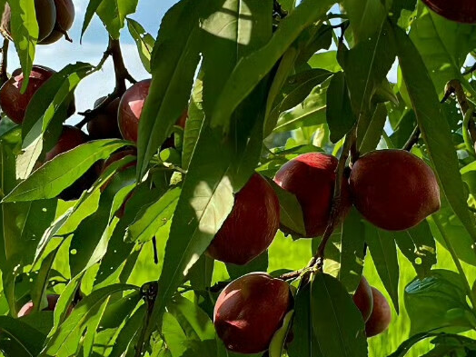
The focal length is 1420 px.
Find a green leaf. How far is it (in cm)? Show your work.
Location: (433, 126)
Endpoints: (398, 28), (472, 238)
Span in the image = sqrt((472 - 398)^2 + (238 - 28)^2) = 223 px
Real span: about 10.6 cm
Depth = focal length * real span / span in the image = 1420 * 10.6 / 223 = 67.5 cm
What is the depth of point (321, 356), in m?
0.784
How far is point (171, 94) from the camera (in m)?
0.665
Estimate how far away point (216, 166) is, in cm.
64.6
